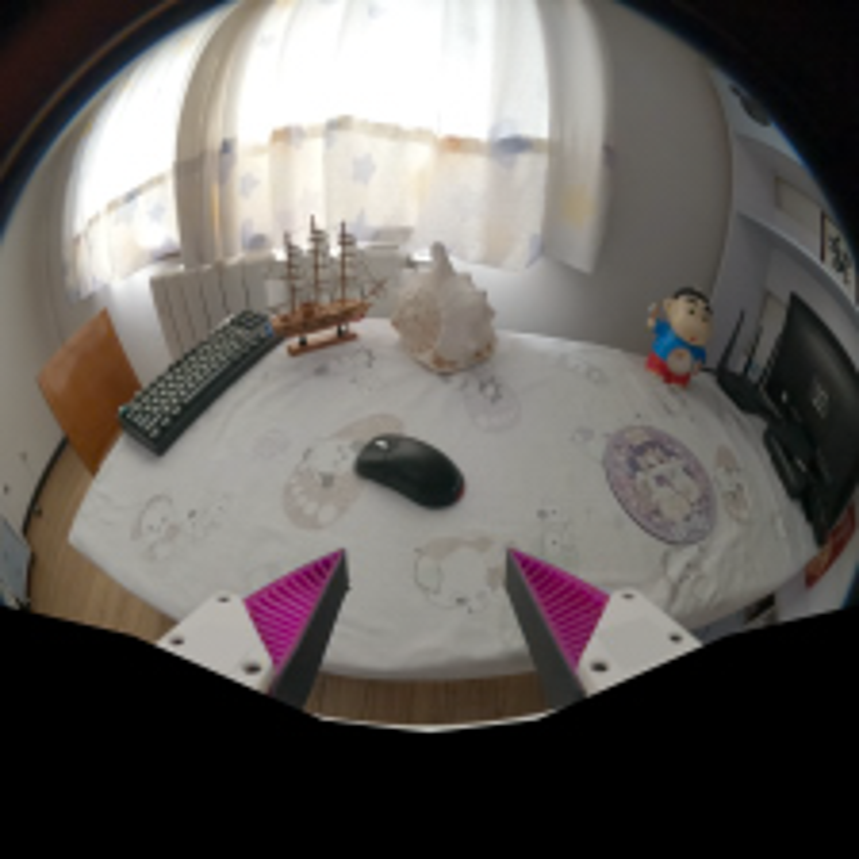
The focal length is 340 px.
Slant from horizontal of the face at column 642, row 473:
1 degree
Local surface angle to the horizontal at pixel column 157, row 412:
5 degrees
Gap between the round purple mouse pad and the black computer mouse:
8.2 inches
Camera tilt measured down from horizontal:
44 degrees
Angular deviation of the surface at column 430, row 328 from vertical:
12 degrees
